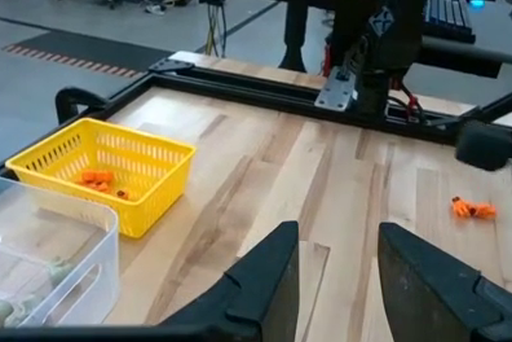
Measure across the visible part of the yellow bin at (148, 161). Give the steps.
Real span ≈ 16.0 cm
Edge pixels: (25, 151), (179, 196)
Span in the image = √((179 - 25)² + (196 - 151)²) = 160 px
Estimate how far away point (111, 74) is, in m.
2.799
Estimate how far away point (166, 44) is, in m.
3.359
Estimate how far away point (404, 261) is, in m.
0.085
